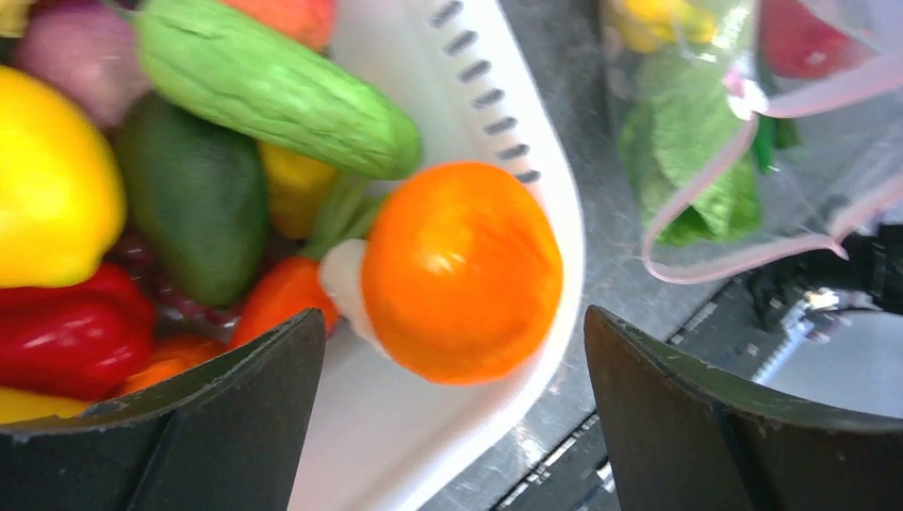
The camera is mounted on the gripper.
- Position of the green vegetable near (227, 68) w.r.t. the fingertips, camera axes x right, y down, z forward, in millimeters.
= (-79, -84, 10)
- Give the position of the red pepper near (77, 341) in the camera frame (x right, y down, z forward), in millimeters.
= (-153, 34, 183)
